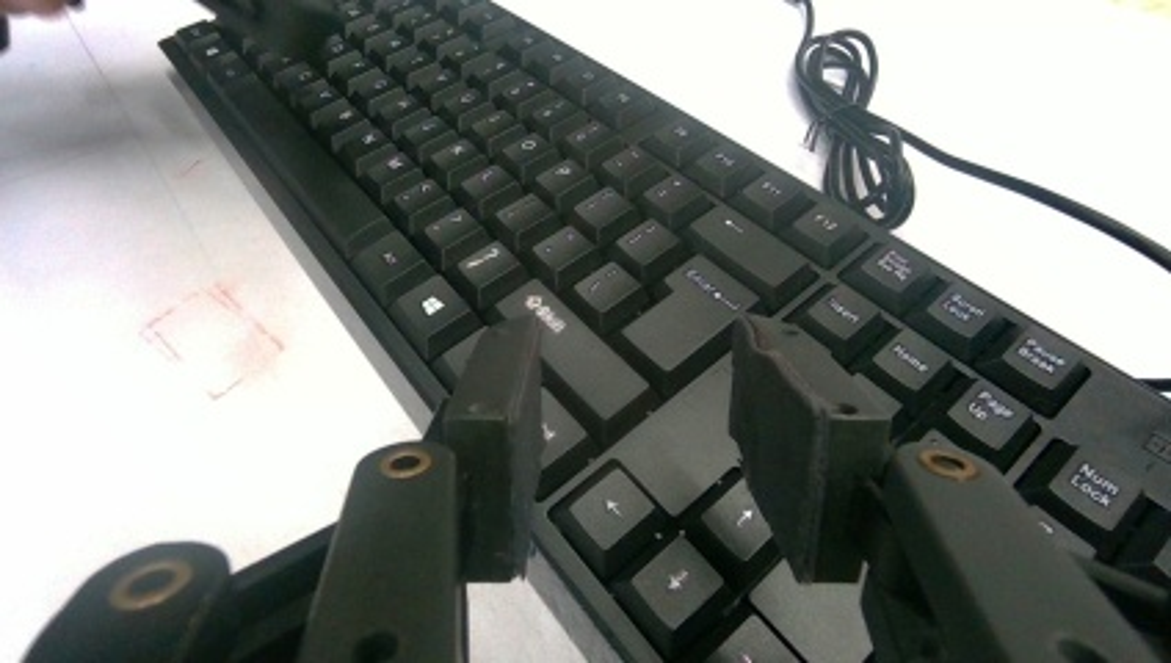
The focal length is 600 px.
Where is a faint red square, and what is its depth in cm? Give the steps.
Location: (208, 341)
Endpoints: (186, 367), (244, 309)
Span in the image = sqrt((244 - 186)^2 + (367 - 309)^2) = 82 px
Real span: about 2.4 cm
Depth = focal length * real span / span in the image = 600 * 2.4 / 82 = 17.6 cm
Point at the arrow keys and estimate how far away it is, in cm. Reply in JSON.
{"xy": [614, 509], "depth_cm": 12.3}
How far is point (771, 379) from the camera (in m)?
0.087
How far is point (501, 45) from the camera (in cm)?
24.1
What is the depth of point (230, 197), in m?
0.220
